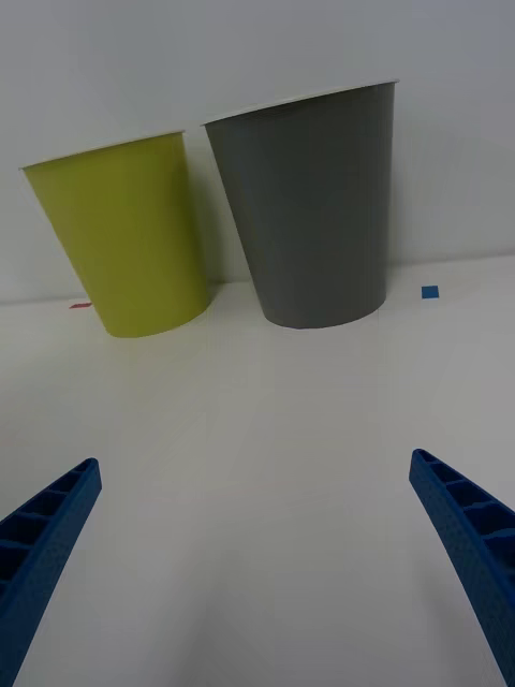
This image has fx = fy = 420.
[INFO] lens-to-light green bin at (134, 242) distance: 49.7 cm
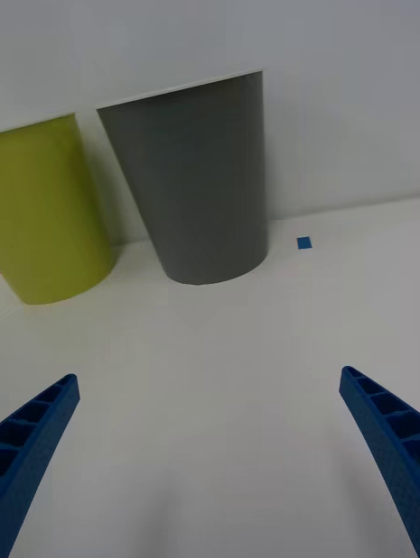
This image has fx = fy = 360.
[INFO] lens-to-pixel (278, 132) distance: 53.5 cm
